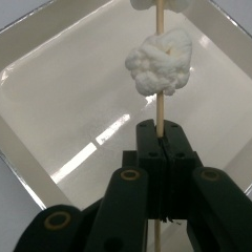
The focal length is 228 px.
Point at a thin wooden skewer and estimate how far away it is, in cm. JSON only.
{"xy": [161, 103], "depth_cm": 9.5}
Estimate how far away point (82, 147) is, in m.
0.125
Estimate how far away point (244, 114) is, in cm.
14.2
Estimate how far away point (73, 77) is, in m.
0.136
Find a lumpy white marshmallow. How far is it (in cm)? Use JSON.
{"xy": [161, 62], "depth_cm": 8.5}
